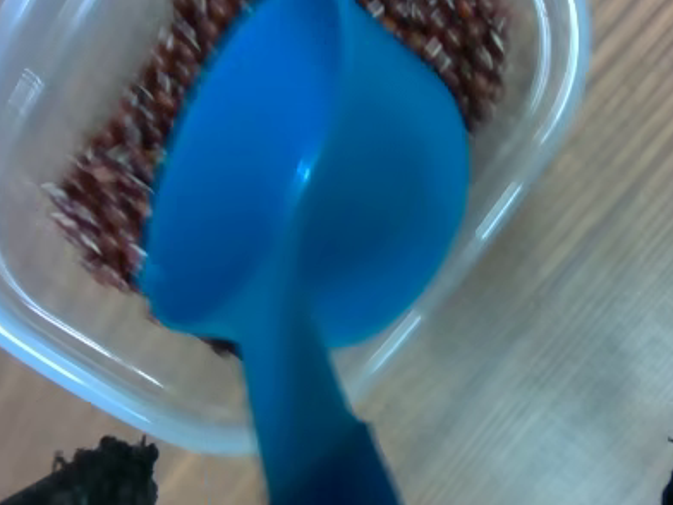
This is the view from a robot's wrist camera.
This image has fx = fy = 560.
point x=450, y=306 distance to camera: 215 millimetres
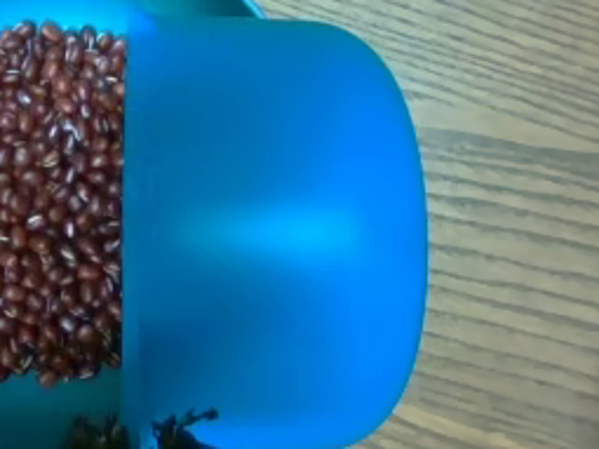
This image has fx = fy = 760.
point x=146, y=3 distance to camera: 232 millimetres
